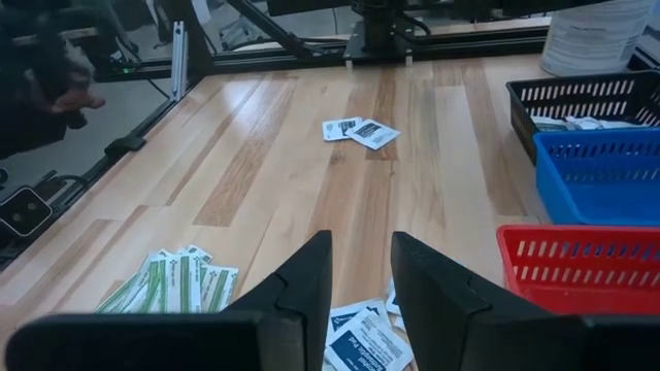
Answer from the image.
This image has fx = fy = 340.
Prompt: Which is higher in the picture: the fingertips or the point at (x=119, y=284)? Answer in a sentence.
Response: In the picture, the fingertips appear higher than the point at (x=119, y=284).

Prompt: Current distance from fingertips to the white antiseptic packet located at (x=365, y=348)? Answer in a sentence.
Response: I estimate 159 millimeters.

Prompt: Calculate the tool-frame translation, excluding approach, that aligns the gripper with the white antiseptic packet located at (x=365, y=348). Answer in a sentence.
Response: Go 14 millimeters right and 134 millimeters down.

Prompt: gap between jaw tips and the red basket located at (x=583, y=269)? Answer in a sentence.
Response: The fingertips are 214 millimeters from the red basket.

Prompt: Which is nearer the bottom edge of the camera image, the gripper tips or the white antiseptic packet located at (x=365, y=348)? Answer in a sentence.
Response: The white antiseptic packet located at (x=365, y=348) is closer to the bottom edge than the gripper tips.

